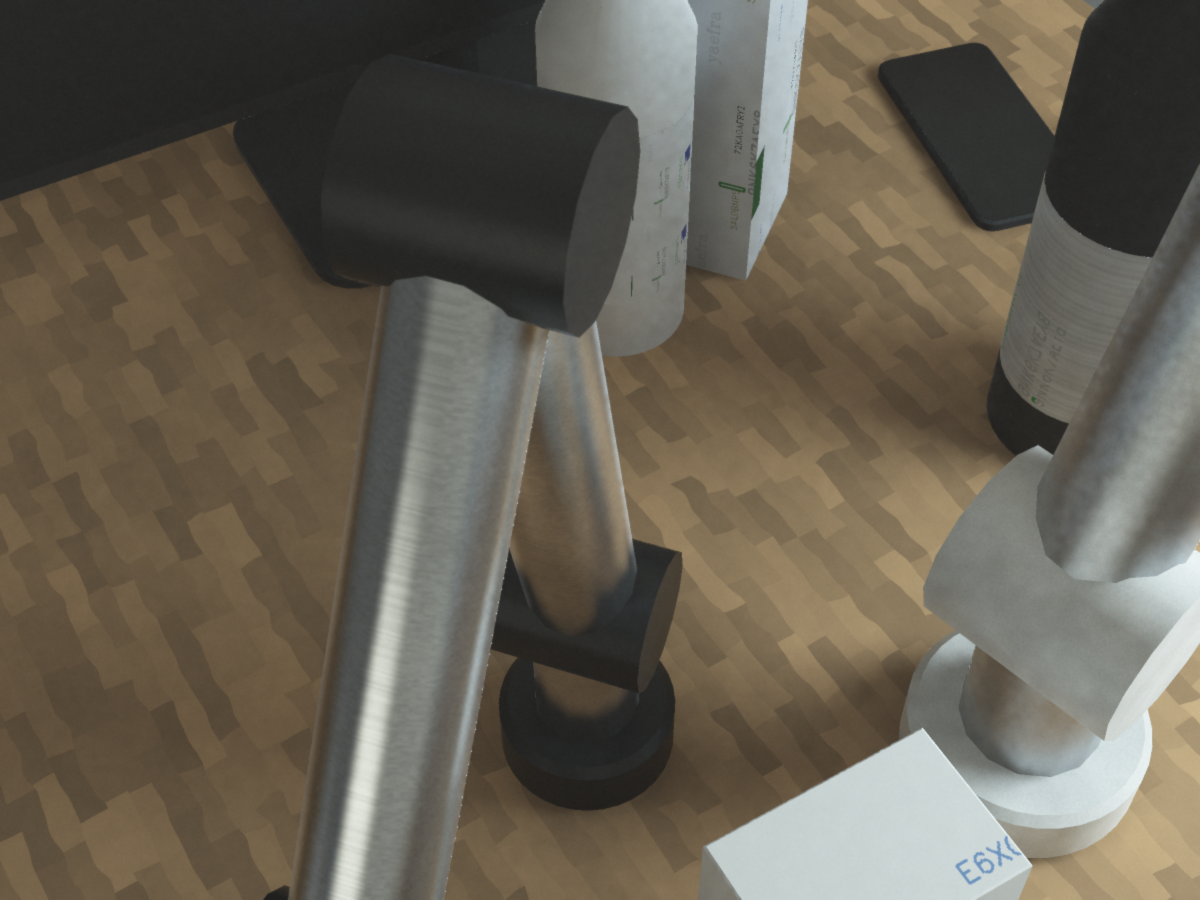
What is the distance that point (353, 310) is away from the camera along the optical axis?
944 mm

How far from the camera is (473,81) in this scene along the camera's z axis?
424 mm

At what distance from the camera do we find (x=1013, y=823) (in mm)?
711

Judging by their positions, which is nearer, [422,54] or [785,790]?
[785,790]

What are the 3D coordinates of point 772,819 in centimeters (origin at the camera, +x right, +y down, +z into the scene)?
(5.8, 12.4, 57.5)

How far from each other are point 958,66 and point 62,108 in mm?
536

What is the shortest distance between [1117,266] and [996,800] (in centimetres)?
23.9

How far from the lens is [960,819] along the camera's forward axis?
57.5 centimetres

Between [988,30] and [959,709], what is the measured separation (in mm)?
534

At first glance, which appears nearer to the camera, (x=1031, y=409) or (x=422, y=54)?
(x=1031, y=409)

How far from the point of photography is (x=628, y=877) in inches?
28.74

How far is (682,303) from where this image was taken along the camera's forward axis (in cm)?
92.9

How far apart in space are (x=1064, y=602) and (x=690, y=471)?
10.78 inches

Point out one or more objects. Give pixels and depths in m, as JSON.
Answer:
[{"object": "phone", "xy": [974, 129], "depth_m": 1.027}]

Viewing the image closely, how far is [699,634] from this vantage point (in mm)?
808

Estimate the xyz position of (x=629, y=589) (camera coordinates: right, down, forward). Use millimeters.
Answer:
(11, 53, 652)

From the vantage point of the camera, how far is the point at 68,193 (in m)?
1.006

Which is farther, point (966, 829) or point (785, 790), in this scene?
point (785, 790)
